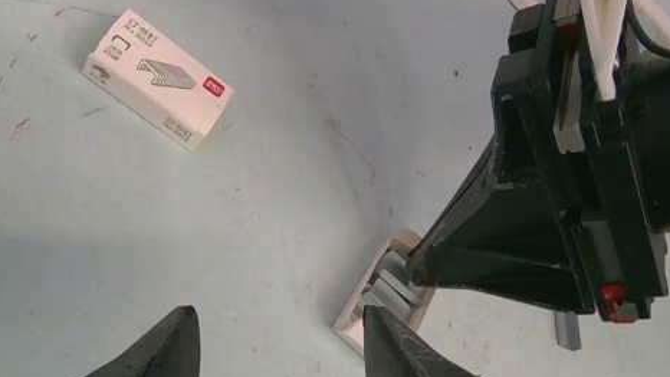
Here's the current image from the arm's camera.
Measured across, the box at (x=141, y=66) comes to 1.2 in.
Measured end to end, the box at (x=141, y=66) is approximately 2.1 in.
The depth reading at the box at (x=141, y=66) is 9.6 in.
